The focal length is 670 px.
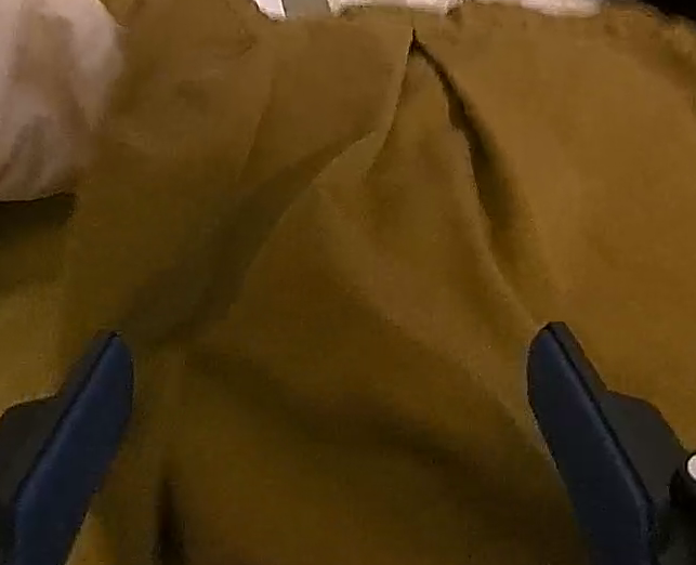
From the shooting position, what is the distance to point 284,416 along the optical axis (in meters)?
0.130

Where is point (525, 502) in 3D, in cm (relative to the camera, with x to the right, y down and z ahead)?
(3.2, 4.1, 11.5)

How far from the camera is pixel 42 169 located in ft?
0.563

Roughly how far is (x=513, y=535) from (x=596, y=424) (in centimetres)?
3.6

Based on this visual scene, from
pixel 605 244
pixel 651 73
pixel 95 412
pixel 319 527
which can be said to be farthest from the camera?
pixel 651 73

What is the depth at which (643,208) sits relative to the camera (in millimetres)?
189

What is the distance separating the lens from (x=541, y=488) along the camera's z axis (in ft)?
0.376

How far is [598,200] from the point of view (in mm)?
189

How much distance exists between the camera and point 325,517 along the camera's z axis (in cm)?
11.9

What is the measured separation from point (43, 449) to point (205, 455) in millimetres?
51

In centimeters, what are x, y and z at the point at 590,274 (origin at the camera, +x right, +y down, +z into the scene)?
(6.5, -0.1, 17.3)

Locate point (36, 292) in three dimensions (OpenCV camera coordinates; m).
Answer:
(-0.096, 0.006, 0.191)

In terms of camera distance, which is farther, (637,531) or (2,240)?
(2,240)

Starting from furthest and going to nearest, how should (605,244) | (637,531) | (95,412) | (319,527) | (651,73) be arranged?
(651,73)
(605,244)
(319,527)
(95,412)
(637,531)

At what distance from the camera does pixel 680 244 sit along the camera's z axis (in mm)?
181

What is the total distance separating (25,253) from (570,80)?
0.641ft

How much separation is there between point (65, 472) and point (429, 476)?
65 mm

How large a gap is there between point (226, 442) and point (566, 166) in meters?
0.130

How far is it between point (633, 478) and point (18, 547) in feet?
0.247

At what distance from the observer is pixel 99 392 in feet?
0.323

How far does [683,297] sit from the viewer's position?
0.553 feet

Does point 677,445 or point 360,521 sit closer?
point 677,445
